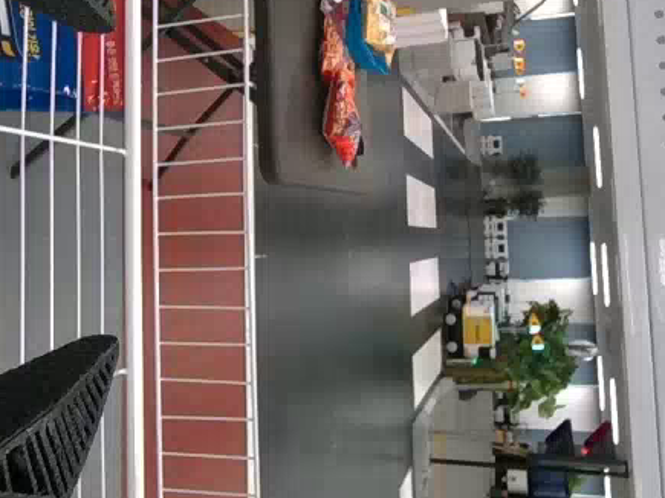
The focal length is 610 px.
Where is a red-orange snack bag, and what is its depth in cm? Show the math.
Pixel: (343, 122)
Opposite edges: (342, 69), (342, 162)
Span in pixels = 162 - 69 = 93 px
True span: about 22.3 cm
Depth = focal length * true span / span in pixels = 610 * 22.3 / 93 = 146.3 cm
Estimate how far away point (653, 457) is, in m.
0.345
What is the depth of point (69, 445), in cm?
12.6
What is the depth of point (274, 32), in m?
1.222
